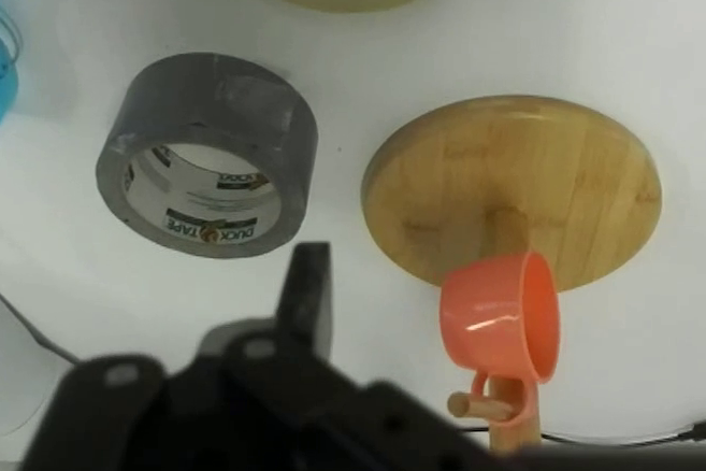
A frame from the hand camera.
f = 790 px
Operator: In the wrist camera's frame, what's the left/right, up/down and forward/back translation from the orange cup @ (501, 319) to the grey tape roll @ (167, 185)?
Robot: Left 16.4 centimeters, up 5.3 centimeters and forward 9.2 centimeters
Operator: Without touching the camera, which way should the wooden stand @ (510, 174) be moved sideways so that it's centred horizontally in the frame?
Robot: Left
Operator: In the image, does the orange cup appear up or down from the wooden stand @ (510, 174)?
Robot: Down
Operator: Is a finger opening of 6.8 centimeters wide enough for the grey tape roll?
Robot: No
